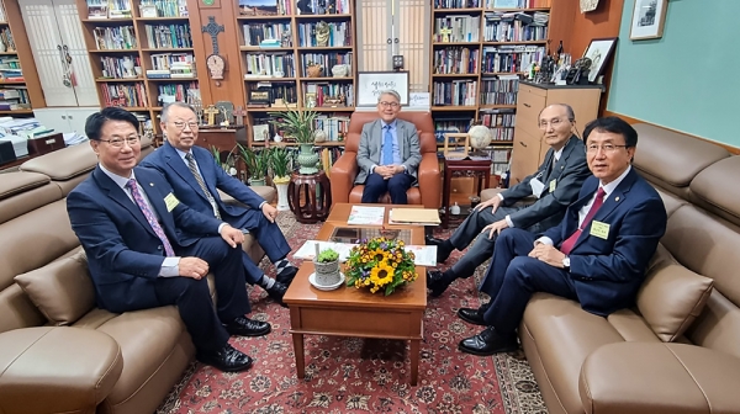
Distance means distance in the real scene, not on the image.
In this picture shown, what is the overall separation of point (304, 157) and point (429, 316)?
6.13ft

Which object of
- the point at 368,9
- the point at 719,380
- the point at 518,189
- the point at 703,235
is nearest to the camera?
the point at 719,380

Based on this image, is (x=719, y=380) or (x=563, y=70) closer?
(x=719, y=380)

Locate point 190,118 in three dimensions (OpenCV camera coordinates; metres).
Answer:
(-1.00, -0.49, 2.36)

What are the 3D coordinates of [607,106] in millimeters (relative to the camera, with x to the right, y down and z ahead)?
(1790, -758, 3197)

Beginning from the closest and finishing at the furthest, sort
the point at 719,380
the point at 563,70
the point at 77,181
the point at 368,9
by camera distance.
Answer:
the point at 719,380 → the point at 77,181 → the point at 563,70 → the point at 368,9

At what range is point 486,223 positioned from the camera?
258cm

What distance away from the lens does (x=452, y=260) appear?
3.00 meters

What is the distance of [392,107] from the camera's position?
344 centimetres

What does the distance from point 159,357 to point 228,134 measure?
3013 mm

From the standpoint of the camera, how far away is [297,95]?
4520 millimetres

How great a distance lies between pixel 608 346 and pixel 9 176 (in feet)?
8.35

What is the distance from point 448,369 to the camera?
78.8 inches

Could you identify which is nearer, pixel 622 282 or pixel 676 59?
pixel 622 282

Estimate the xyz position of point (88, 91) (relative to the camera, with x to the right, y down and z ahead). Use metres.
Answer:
(-3.25, -1.33, 4.88)

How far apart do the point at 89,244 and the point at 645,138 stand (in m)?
2.64

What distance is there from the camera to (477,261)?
2.41 meters

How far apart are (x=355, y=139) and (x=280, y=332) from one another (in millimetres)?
1977

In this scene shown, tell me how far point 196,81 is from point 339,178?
2.44 meters

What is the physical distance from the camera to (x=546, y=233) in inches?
85.2

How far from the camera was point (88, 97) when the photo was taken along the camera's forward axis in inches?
193

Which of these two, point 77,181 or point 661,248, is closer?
point 661,248

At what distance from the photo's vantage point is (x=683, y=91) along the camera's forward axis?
2344mm
